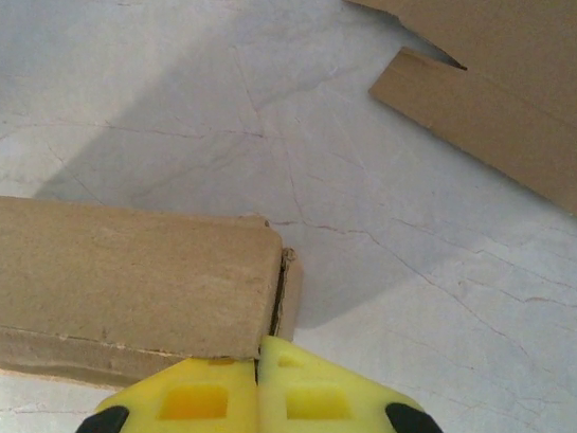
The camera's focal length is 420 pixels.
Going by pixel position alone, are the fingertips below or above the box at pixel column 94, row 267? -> below
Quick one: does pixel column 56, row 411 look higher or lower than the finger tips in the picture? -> lower
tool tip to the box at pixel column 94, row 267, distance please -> around 4.6 cm
